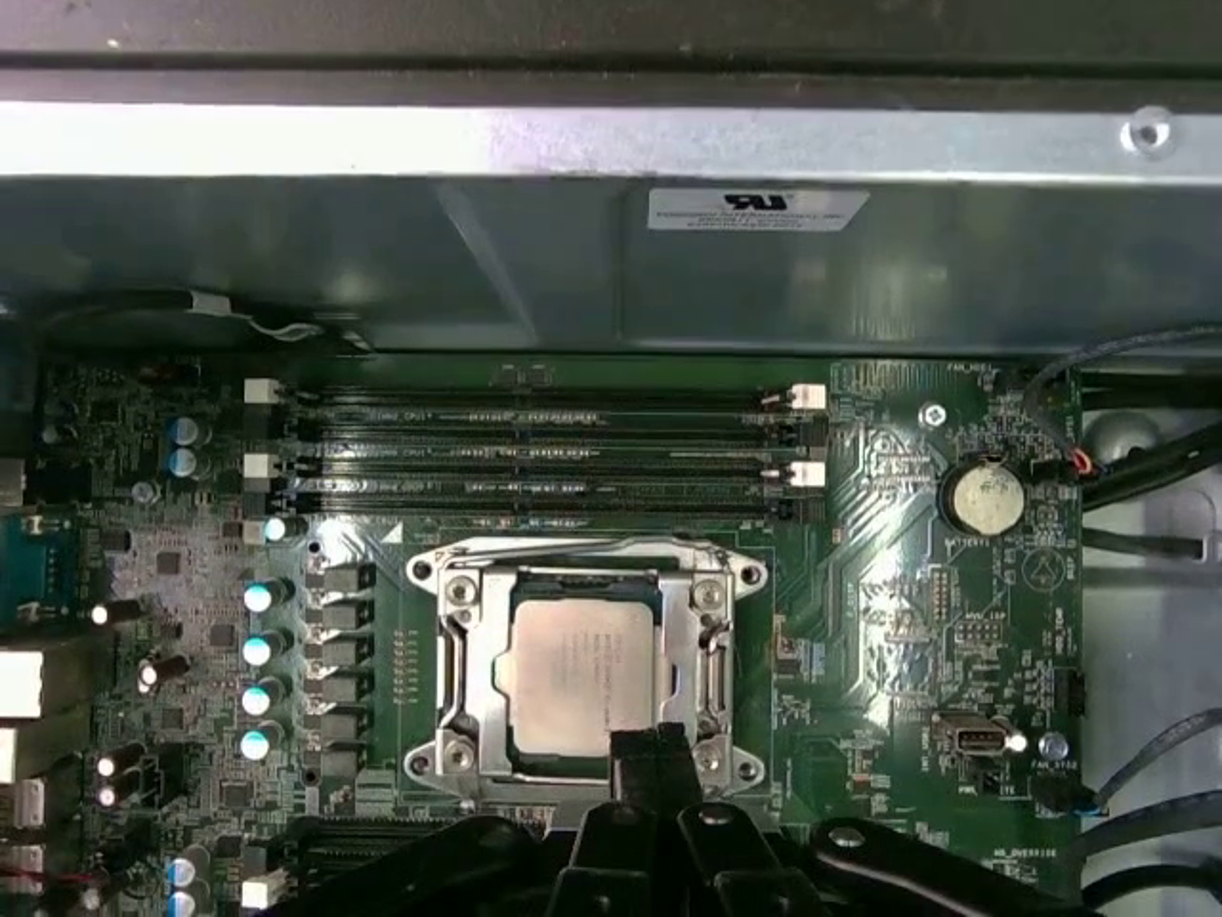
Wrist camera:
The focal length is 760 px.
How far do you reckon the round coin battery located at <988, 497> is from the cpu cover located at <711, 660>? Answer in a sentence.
The distance separating the round coin battery located at <988, 497> and the cpu cover located at <711, 660> is roughly 9.0 centimetres.
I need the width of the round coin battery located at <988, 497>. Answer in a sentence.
The real width of the round coin battery located at <988, 497> is roughly 2.4 centimetres.
